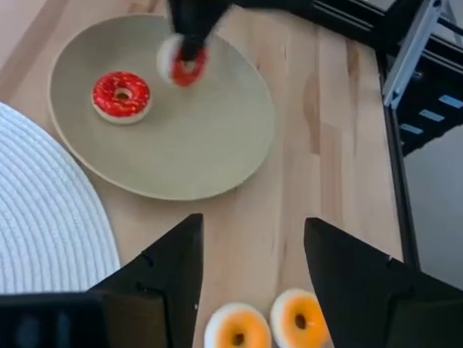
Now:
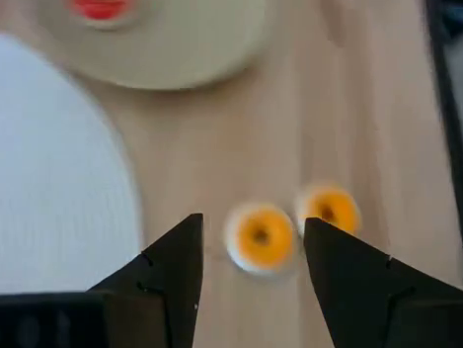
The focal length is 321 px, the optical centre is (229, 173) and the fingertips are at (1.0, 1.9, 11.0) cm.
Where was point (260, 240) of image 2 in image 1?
[238, 343]
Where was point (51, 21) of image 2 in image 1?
[66, 108]
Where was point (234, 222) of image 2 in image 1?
[214, 325]
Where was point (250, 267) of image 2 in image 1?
out of view
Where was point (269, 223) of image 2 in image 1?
[247, 326]
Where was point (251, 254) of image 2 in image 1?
out of view
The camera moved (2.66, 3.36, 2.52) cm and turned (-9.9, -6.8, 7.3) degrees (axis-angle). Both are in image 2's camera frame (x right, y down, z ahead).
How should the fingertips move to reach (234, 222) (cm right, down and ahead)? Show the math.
In image 1: (214, 325)
Lens distortion: small
With the camera's turn undone = (214, 325) rotated by (9.9, 6.8, -7.3) degrees = (267, 261)
Parallax in y = 261 - 222 = 39 px
Pixels from centre = 261 - 173 = 88 px
Depth = (focal length * move down - pixels from centre * move ahead) / parallax = (321 * 3.36 - 88 * 2.52) / 39 = (1078.56 - 221.76) / 39 = 856.8 / 39 = 22.0 cm
Right of the camera = (x - centre x) * depth / focal length = (234 - 229) * 22.0 / 321 = 0.3 cm
Down from the camera = (y - centre y) * depth / focal length = (222 - 173) * 22.0 / 321 = 3.4 cm
Offset = (right, down, depth) - fingertips = (0.3, 3.4, 22.0) - (1.0, 1.9, 11.0) = (-0.7, 1.5, 11.0) cm
Between the fingers? no
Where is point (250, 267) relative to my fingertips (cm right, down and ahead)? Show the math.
In image 1: out of view, so can't triangulate
Depth by eye: about 21.3 cm
Right of the camera = (x - centre x) * depth / focal length = (250 - 229) * 21.3 / 321 = 1.4 cm
Down from the camera = (y - centre y) * depth / focal length = (267 - 173) * 21.3 / 321 = 6.2 cm
Offset = (right, down, depth) - fingertips = (1.4, 6.2, 21.3) - (1.0, 1.9, 11.0) = (0.4, 4.3, 10.3) cm
Between the fingers? no
